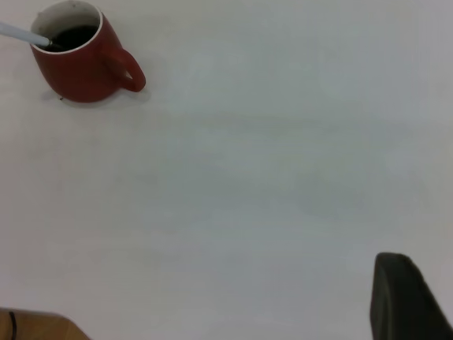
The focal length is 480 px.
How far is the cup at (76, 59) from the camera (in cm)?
51.5
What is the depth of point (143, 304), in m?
0.457
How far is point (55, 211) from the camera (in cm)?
50.6
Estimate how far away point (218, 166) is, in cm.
53.0
